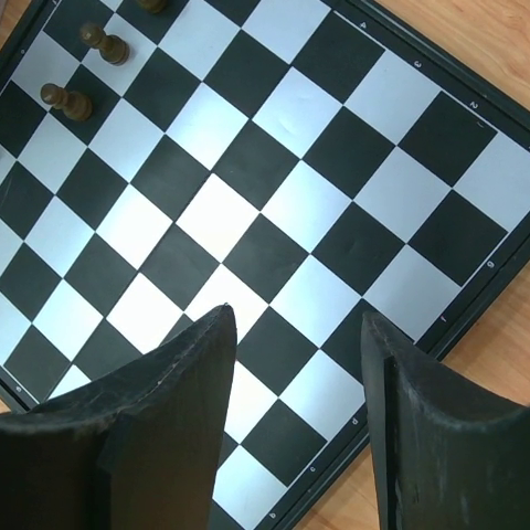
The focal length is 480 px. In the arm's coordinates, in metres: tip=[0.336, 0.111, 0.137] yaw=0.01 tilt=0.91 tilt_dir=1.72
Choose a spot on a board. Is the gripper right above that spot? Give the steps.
Board: at (301, 177)
Where the gripper would land: (338, 300)
Error right in the picture ≈ -0.019 m
Error up in the picture ≈ 0.065 m
Picture right, in the arm's axes = (cos(yaw), sin(yaw)) = (cos(0.01), sin(0.01)) = (1.000, 0.010)
Picture up, in the arm's axes = (-sin(yaw), cos(yaw)) = (-0.010, 1.000)
Move = error right × picture right + error up × picture up = -0.019 × (1.000, 0.010) + 0.065 × (-0.010, 1.000) = (-0.020, 0.065) m
New position = tip + move = (0.336, 0.111) + (-0.020, 0.065) = (0.316, 0.176) m
Distance to move = √((-0.020)² + 0.065²) = 0.068 m
Lined up (within 0.02 m)? 0.068 ≥ 0.02, so no
